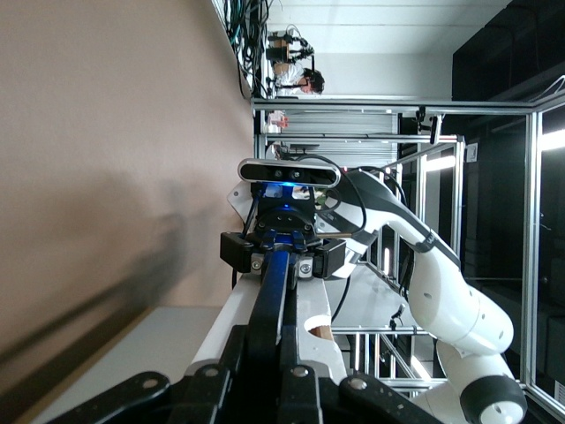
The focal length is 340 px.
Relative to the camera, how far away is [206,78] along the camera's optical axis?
65.8 cm

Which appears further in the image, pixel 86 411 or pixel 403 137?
pixel 403 137

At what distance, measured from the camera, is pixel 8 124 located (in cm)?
20.2

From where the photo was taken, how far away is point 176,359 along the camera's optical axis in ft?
0.915

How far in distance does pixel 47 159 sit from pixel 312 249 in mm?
209

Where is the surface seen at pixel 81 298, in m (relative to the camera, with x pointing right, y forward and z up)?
(-0.164, 0.273, -0.066)

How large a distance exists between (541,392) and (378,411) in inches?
69.06

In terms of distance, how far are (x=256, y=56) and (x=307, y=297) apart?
118.7 centimetres

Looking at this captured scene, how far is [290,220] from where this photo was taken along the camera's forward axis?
1.098ft

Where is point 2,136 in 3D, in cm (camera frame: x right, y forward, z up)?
(-16.5, 19.8, 4.6)

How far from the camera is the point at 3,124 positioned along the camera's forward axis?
0.198 meters

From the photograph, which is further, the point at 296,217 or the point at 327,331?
the point at 296,217

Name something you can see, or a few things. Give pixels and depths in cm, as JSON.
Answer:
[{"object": "handle", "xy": [271, 295], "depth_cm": 17.1}, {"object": "notched panel", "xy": [309, 304], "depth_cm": 23.7}]

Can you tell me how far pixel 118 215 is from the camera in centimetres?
33.2

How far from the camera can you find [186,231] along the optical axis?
1.786 feet

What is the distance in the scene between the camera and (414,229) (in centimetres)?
55.4

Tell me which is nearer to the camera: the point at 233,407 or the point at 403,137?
the point at 233,407

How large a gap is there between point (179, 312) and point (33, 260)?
18.1 centimetres
